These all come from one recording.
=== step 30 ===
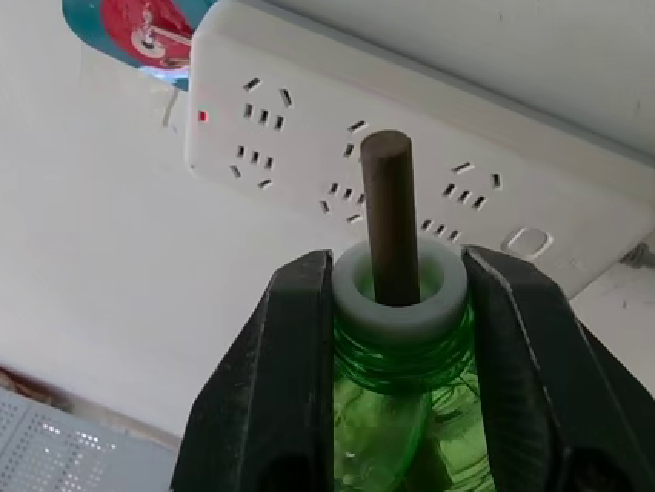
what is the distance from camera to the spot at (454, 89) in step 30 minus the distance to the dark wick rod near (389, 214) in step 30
roughly 4.8 inches
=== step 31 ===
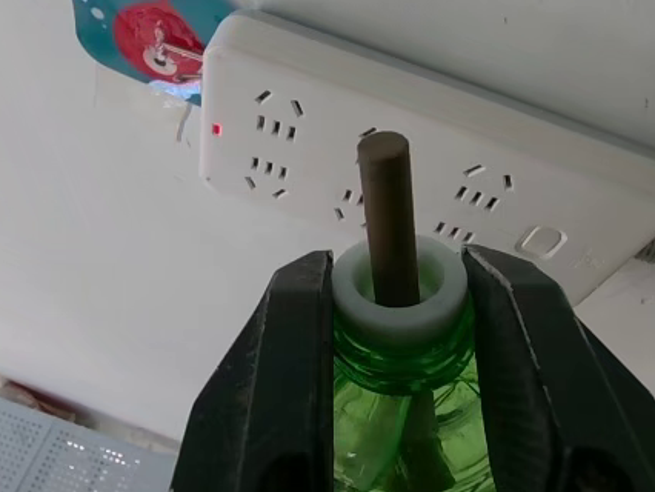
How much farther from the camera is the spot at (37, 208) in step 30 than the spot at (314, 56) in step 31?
9.2 inches
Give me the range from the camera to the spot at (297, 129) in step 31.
roughly 9.2 inches
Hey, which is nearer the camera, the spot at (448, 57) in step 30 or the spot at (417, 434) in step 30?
the spot at (417, 434) in step 30
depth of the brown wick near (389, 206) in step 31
roughly 3.2 inches
